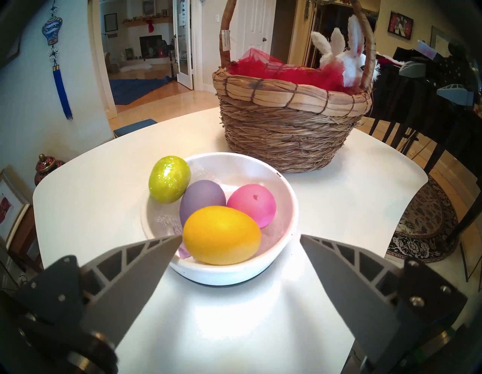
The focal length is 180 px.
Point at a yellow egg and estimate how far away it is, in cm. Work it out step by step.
Location: (220, 235)
Endpoints: (183, 231), (260, 240)
Size in the image = √((260 - 183)² + (240 - 231)²) = 78 px
True size ≈ 5.3 cm
Distance = focal length · true size / size in the image = 180 · 5.3 / 78 = 12.2 cm
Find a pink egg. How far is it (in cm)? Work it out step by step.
Location: (253, 200)
Endpoints: (236, 190), (274, 215)
Size in the image = √((274 - 236)² + (215 - 190)²) = 45 px
True size ≈ 3.8 cm
Distance = focal length · true size / size in the image = 180 · 3.8 / 45 = 15.2 cm
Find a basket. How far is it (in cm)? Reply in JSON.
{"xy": [292, 126], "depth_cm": 21.7}
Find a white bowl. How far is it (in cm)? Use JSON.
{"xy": [233, 170], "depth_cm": 21.9}
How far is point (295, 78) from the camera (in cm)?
32.1
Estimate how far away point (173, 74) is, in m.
3.766
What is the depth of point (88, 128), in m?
1.055
